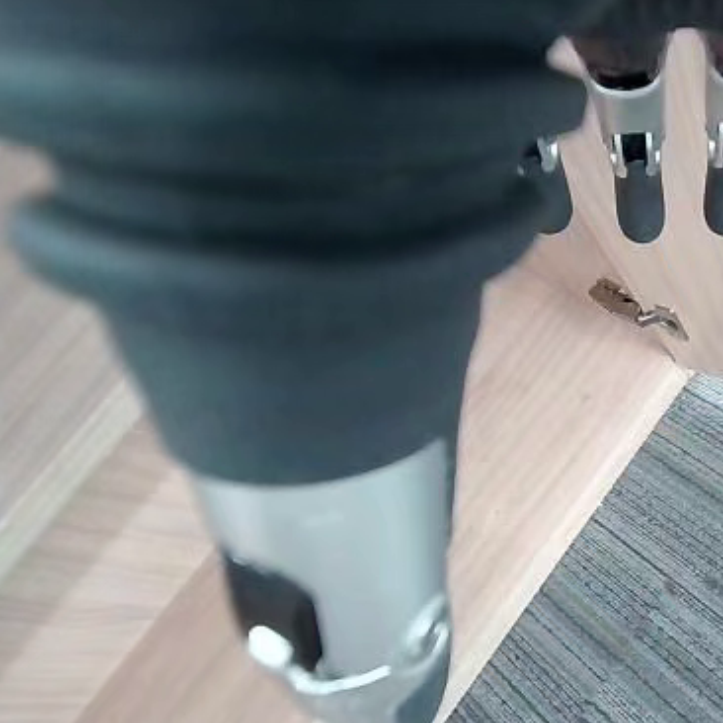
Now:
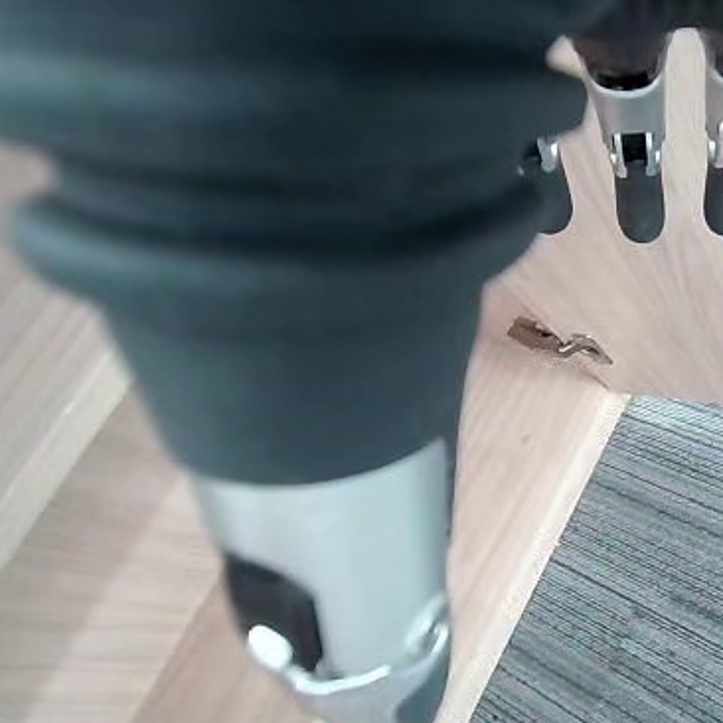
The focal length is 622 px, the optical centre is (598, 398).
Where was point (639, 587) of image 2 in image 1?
[674, 563]
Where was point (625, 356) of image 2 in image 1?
[701, 334]
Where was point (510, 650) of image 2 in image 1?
[540, 597]
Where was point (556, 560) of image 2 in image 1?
[596, 519]
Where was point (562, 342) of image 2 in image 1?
[642, 311]
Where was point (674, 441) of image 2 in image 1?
out of view
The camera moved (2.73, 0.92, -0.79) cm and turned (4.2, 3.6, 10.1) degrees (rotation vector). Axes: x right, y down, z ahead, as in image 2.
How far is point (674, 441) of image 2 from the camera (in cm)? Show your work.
Match in image 1: out of view, so can't triangulate
Depth by eye ≈ 62.5 cm
